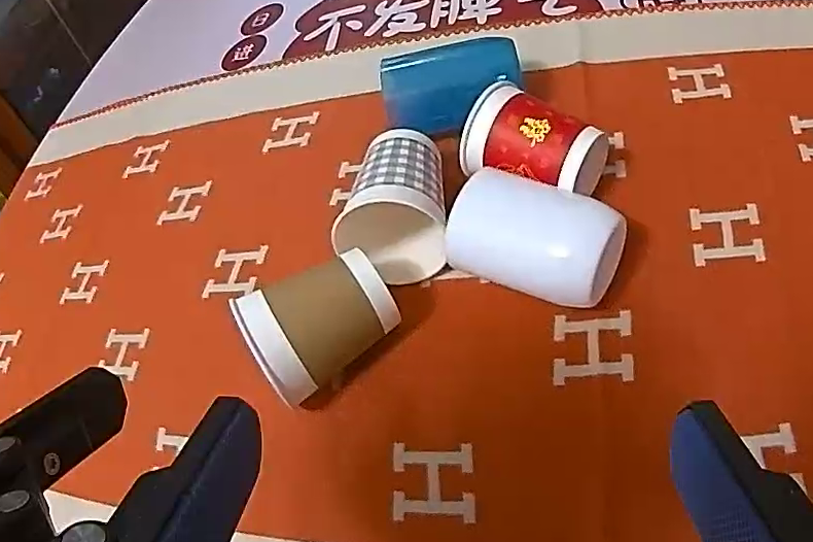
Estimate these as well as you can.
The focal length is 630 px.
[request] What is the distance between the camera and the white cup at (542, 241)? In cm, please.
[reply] About 45.4 cm from the camera.
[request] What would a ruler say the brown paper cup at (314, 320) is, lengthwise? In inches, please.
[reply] close to 4.4 in
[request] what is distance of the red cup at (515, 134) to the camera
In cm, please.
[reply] I'd say 50.9 cm.
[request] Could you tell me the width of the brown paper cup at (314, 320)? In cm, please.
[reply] I'd say 7.9 cm.
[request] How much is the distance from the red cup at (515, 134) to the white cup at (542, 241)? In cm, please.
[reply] approx 10.5 cm
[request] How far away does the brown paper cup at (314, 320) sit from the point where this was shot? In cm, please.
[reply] That's 45.0 cm.
